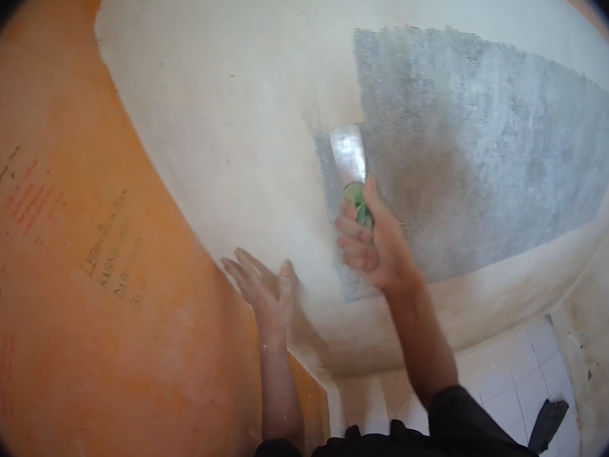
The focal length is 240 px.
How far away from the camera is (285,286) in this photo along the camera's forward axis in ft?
1.341

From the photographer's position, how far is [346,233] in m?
0.279

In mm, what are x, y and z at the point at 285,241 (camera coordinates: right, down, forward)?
(-34, 24, 430)

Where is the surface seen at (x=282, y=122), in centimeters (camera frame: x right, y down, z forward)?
(-2.7, -13.3, 27.7)

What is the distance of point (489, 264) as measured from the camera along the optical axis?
0.522m

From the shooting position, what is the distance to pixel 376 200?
269 mm

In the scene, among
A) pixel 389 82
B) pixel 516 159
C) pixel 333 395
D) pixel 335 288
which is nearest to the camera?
pixel 389 82

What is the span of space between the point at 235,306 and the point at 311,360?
57.8cm

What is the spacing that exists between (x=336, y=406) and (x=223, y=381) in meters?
1.301

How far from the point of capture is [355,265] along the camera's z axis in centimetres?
28.0

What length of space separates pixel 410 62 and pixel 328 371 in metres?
1.187

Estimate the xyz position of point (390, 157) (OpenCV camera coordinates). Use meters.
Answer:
(0.124, -0.102, 0.318)

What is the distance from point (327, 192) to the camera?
0.357 m

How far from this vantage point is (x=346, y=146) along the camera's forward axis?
291mm

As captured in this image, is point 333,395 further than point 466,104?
Yes

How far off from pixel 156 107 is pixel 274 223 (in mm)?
262

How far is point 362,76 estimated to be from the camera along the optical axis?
23.9 cm

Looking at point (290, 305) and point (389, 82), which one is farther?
point (290, 305)

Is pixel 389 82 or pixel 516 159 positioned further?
pixel 516 159

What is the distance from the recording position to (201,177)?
0.318 m

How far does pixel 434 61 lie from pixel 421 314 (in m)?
0.328

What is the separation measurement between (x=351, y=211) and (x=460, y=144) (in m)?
0.216

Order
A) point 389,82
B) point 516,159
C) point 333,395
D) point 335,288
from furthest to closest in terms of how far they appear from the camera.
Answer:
point 333,395, point 335,288, point 516,159, point 389,82
